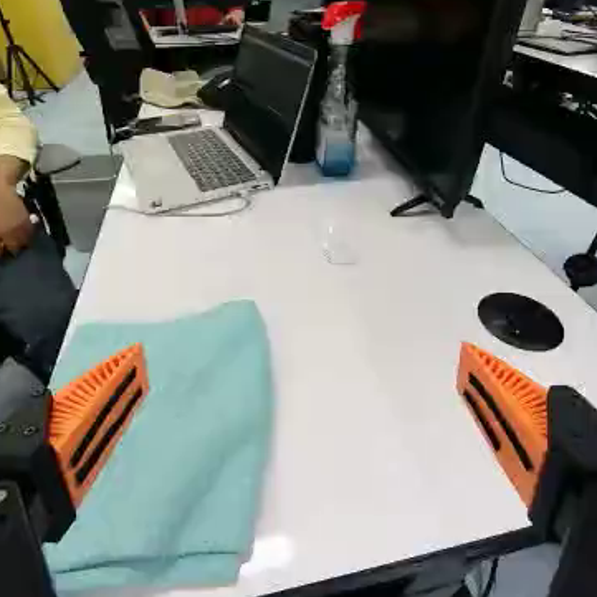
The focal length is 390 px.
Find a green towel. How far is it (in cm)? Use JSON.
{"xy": [189, 473], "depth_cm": 30.4}
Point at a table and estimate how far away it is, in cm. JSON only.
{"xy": [414, 432], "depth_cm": 34.3}
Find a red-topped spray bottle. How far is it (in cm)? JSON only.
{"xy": [341, 95], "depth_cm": 66.3}
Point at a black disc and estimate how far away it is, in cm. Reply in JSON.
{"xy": [523, 321], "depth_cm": 44.2}
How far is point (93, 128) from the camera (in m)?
3.119
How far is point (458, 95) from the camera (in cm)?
48.1
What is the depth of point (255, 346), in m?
0.405
